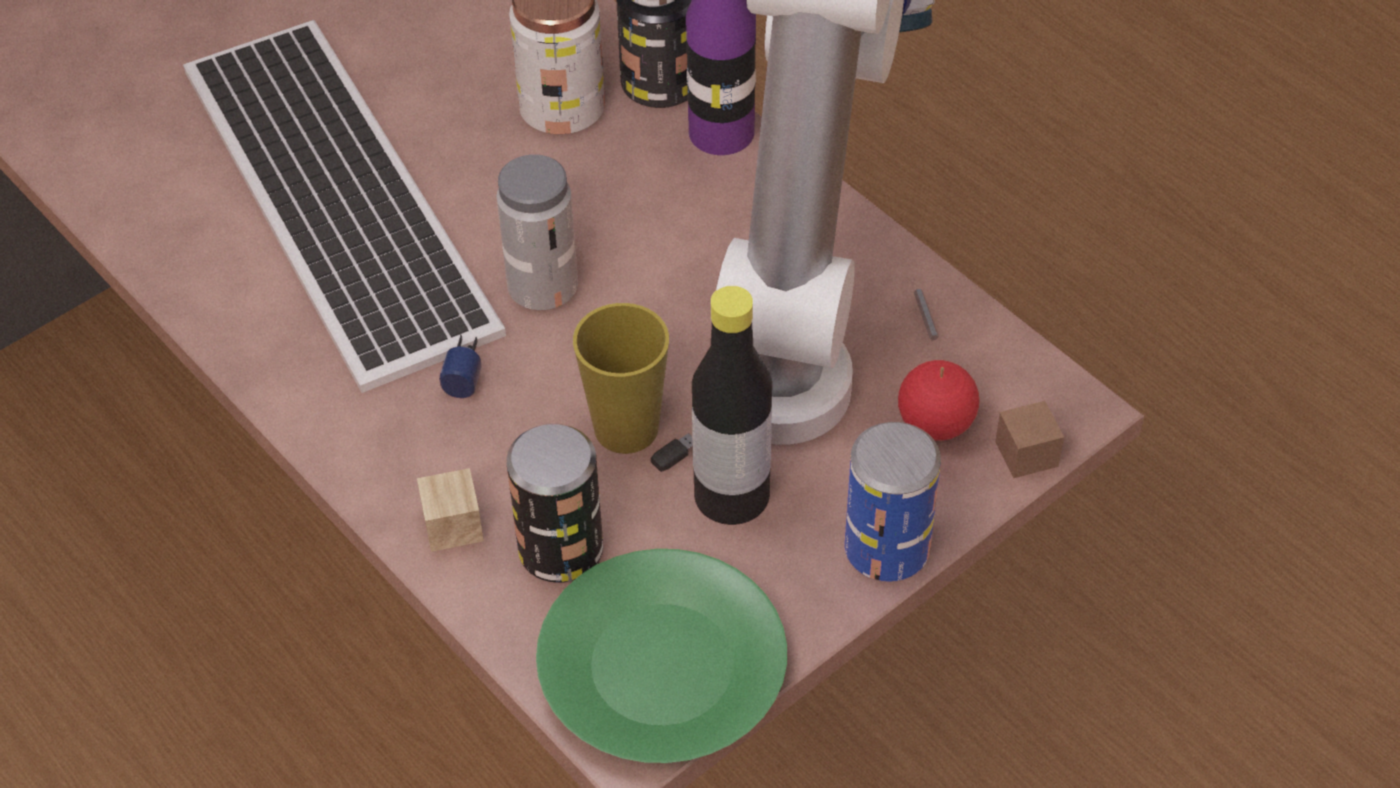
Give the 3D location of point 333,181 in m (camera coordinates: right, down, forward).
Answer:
(-0.323, -0.187, 1.937)

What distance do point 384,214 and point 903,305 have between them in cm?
45.6

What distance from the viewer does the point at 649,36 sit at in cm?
194.0

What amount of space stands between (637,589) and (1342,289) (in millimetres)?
1496

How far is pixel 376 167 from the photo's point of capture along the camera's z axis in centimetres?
194.4

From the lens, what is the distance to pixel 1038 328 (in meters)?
2.81

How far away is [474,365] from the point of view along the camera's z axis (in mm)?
1786

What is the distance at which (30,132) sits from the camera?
78.77 inches

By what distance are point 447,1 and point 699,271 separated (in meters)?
0.42

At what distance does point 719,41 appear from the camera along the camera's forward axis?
1867mm

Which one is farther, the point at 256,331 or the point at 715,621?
the point at 256,331

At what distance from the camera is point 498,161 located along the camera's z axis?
197.1 cm

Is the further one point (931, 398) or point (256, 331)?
point (256, 331)

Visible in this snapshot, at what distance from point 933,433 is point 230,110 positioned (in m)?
0.72

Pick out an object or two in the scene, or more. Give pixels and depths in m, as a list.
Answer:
- plug [460,370]: 1.774 m
- jar [537,232]: 1.777 m

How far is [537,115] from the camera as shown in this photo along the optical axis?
1.97m

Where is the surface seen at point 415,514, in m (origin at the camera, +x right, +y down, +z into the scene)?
(-0.224, 0.095, 1.728)
